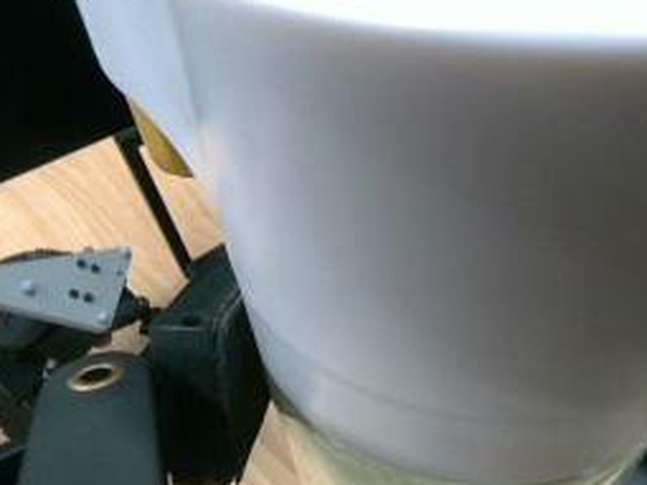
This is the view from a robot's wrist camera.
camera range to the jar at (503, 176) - 3.8 centimeters
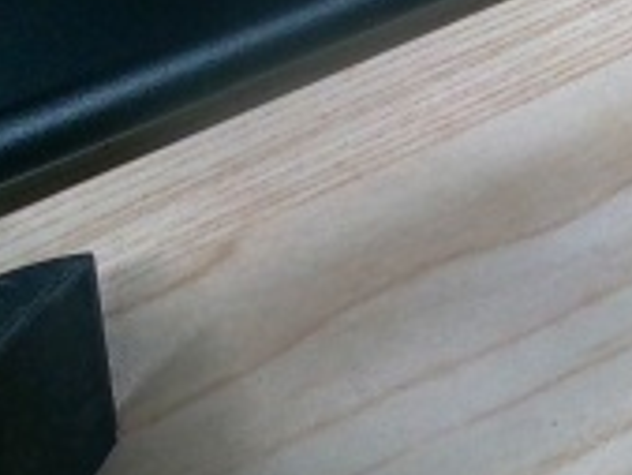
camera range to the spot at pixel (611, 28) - 14.5 centimeters
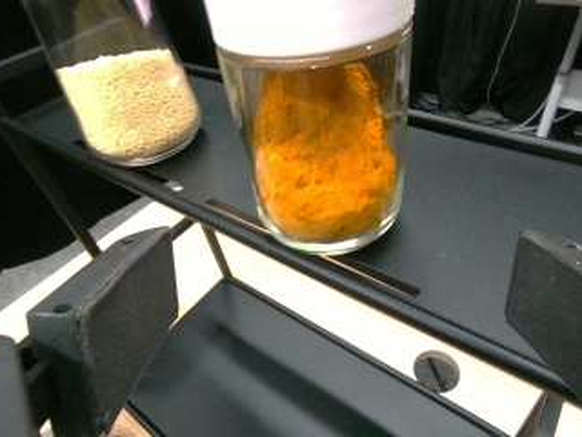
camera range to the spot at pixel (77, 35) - 17.3 centimeters
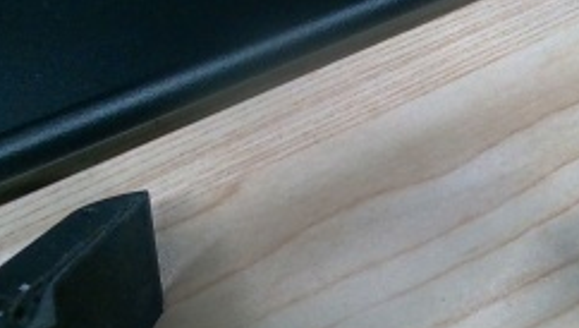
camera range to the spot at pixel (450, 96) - 13.9 centimeters
